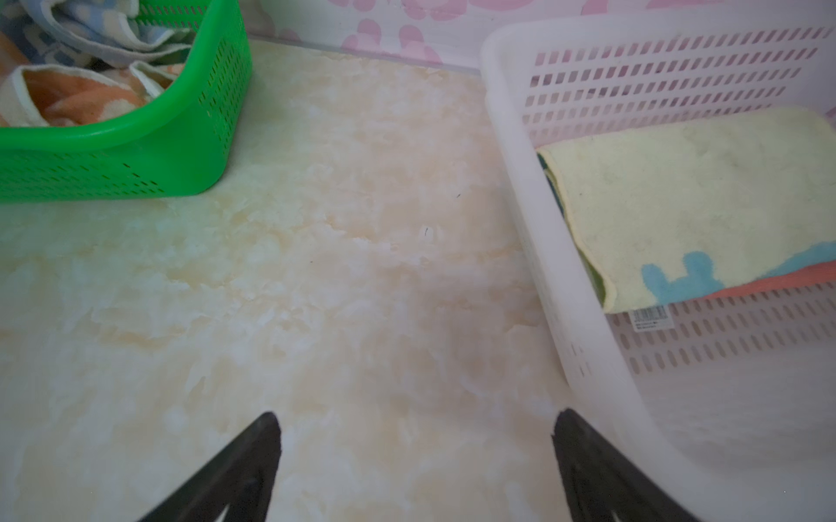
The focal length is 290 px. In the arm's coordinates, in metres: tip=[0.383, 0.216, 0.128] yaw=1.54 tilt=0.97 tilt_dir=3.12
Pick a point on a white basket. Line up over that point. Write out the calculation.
White basket: at (715, 397)
Spot straight below the gripper: (413, 430)
Error right in the picture ~ 0.211 m
Error up in the picture ~ 0.016 m
Picture right, in the arm's axes = (cos(yaw), sin(yaw)) = (cos(1.54), sin(1.54)) = (0.031, 1.000)
Picture up, in the arm's axes = (-sin(yaw), cos(yaw)) = (-1.000, 0.031)
Move = error right * picture right + error up * picture up = 0.211 * (0.031, 1.000) + 0.016 * (-1.000, 0.031) = (-0.009, 0.211) m
New position = tip + move = (0.383, 0.216) + (-0.009, 0.211) = (0.374, 0.427) m
Distance to move = sqrt((-0.009)**2 + 0.211**2) = 0.211 m
Lined up before moving (within 0.02 m)? 0.211 >= 0.02, so no
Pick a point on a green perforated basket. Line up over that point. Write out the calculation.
Green perforated basket: at (155, 153)
Spot straight below the gripper: (413, 430)
Error right in the picture ~ -0.182 m
Error up in the picture ~ 0.162 m
Picture right, in the arm's axes = (cos(yaw), sin(yaw)) = (cos(1.54), sin(1.54)) = (0.031, 1.000)
Picture up, in the arm's axes = (-sin(yaw), cos(yaw)) = (-1.000, 0.031)
Move = error right * picture right + error up * picture up = -0.182 * (0.031, 1.000) + 0.162 * (-1.000, 0.031) = (-0.168, -0.177) m
New position = tip + move = (0.383, 0.216) + (-0.168, -0.177) = (0.215, 0.039) m
Distance to move = sqrt((-0.168)**2 + (-0.177)**2) = 0.244 m
Lined up before moving (within 0.02 m)? 0.244 >= 0.02, so no
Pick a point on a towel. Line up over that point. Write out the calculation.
Towel: at (698, 207)
Spot straight below the gripper: (413, 430)
Error right in the picture ~ 0.214 m
Error up in the picture ~ 0.136 m
Picture right, in the arm's axes = (cos(yaw), sin(yaw)) = (cos(1.54), sin(1.54)) = (0.031, 1.000)
Picture up, in the arm's axes = (-sin(yaw), cos(yaw)) = (-1.000, 0.031)
Move = error right * picture right + error up * picture up = 0.214 * (0.031, 1.000) + 0.136 * (-1.000, 0.031) = (-0.129, 0.218) m
New position = tip + move = (0.383, 0.216) + (-0.129, 0.218) = (0.254, 0.434) m
Distance to move = sqrt((-0.129)**2 + 0.218**2) = 0.253 m
Lined up before moving (within 0.02 m)? 0.253 >= 0.02, so no
